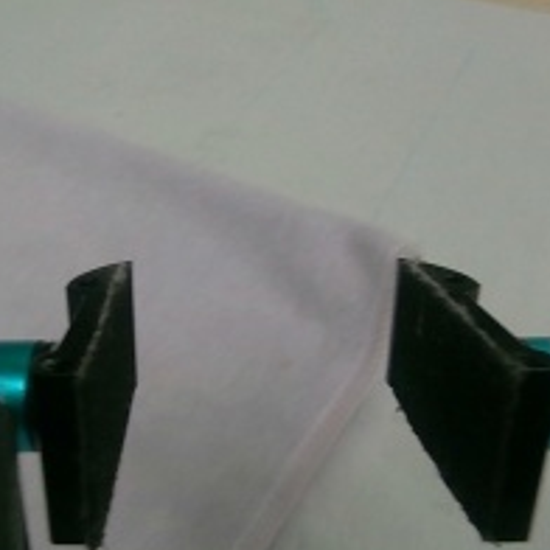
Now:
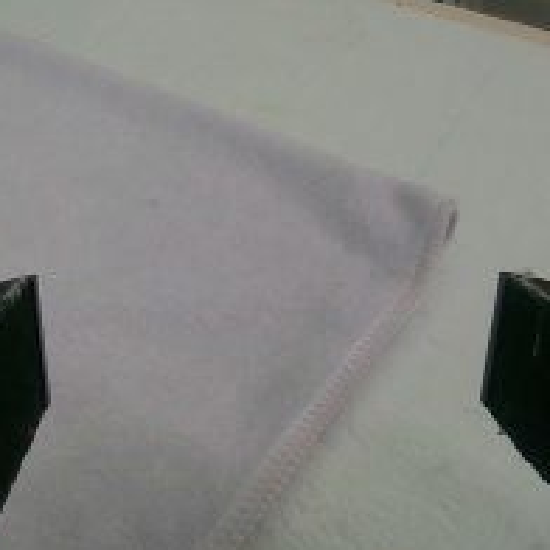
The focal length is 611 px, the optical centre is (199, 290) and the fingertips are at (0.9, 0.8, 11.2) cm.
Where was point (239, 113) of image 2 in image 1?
[183, 147]
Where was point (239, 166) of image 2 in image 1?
[180, 218]
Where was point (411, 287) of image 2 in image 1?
[366, 358]
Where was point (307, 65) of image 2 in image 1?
[261, 73]
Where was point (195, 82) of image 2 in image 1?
[136, 112]
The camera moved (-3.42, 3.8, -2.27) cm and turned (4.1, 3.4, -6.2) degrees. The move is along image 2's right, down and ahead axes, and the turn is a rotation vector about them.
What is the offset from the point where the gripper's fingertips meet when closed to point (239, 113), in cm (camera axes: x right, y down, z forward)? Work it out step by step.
In image 1: (183, 147)
Lens distortion: small
Corrected for the turn = (183, 147) rotated by (-4.1, -3.4, 6.2) degrees = (160, 189)
Disparity in x = 160 − 239 = -79 px
Pixels from centre = 160 − 199 = -39 px
Depth = (focal length × move right − pixels from centre × move ahead) / disparity = (611 × (-3.42) − (-39) × (-2.27)) / (-79) = (-2089.62 − 88.53) / (-79) = -2178.15 / (-79) = 27.6 cm
Right of the camera = (x − centre x) × depth / focal length = (239 − 199) × 27.6 / 611 = 1.8 cm
Down from the camera = (y − centre y) × depth / focal length = (113 − 290) × 27.6 / 611 = -8.0 cm
Offset = (right, down, depth) − fingertips = (1.8, -8.0, 27.6) − (0.9, 0.8, 11.2) = (0.9, -8.8, 16.4) cm
Between the fingers? no
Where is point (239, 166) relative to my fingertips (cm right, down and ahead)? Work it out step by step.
In image 1: (180, 218)
Lens distortion: small
Corrected for the turn = (180, 218) rotated by (-4.1, -3.4, 6.2) degrees = (149, 258)
Disparity in y = 258 − 166 = 92 px
Pixels from centre = 258 − 290 = -32 px
Depth = (focal length × move down − pixels from centre × move ahead) / disparity = (611 × 3.8 − (-32) × (-2.27)) / 92 = (2321.8 − 72.64) / 92 = 2249.16 / 92 = 24.4 cm
Right of the camera = (x − centre x) × depth / focal length = (239 − 199) × 24.4 / 611 = 1.6 cm
Down from the camera = (y − centre y) × depth / focal length = (166 − 290) × 24.4 / 611 = -5.0 cm
Offset = (right, down, depth) − fingertips = (1.6, -5.0, 24.4) − (0.9, 0.8, 11.2) = (0.7, -5.8, 13.2) cm
Between the fingers? no
